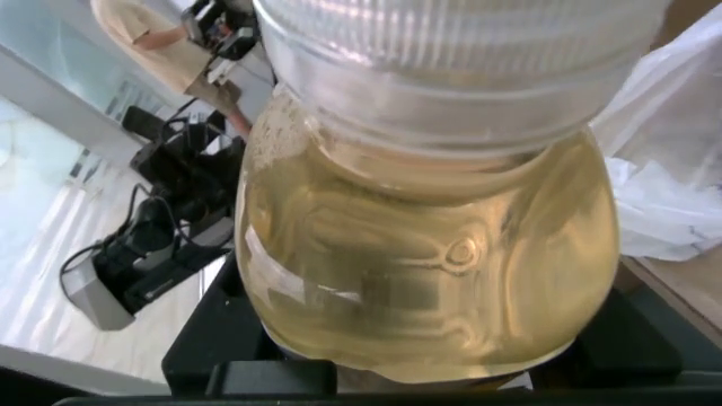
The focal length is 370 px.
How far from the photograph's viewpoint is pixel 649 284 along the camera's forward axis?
429 mm

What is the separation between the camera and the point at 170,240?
1.858ft

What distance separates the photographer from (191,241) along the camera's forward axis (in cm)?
56.6
